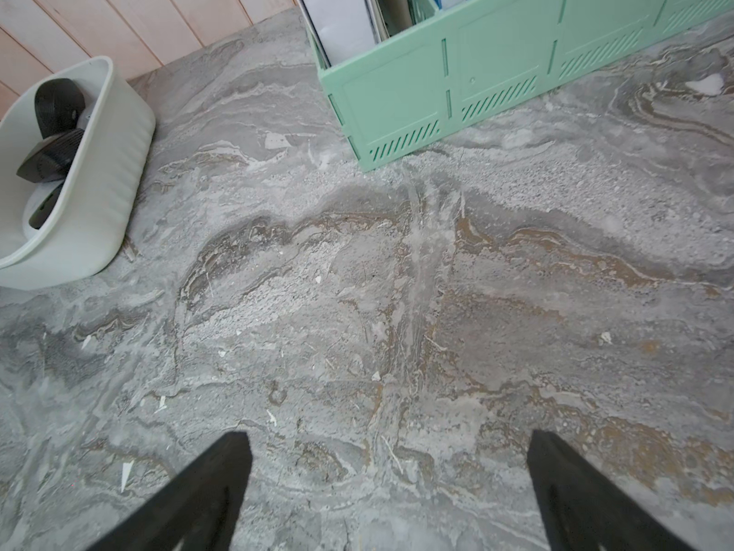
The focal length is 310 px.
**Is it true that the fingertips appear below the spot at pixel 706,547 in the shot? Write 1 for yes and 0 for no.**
0

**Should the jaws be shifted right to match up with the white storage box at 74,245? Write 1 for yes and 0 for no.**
0

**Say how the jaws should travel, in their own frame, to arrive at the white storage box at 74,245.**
29.7 cm left; 2.0 cm down; 20.1 cm forward

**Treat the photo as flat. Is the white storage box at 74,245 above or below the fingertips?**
above

